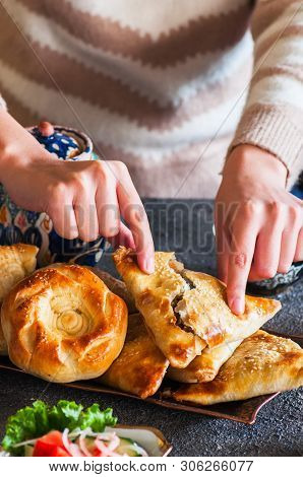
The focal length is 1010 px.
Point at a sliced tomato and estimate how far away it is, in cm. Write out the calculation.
Position in the image: (50, 446)
Edges: (34, 450), (61, 441)
Size in pixels = √((61 - 34)² + (450 - 441)²) = 28 px
True size ≈ 2.0 cm
Depth = focal length · true size / size in pixels = 1010 · 2.0 / 28 = 72.1 cm
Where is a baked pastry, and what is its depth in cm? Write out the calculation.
Position in the image: (187, 307)
Edges: (118, 270), (250, 333)
Size in pixels = √((250 - 118)² + (333 - 270)²) = 146 px
True size ≈ 11.9 cm
Depth = focal length · true size / size in pixels = 1010 · 11.9 / 146 = 82.3 cm
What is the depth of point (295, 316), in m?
0.931
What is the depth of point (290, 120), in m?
0.917
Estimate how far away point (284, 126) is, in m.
0.911
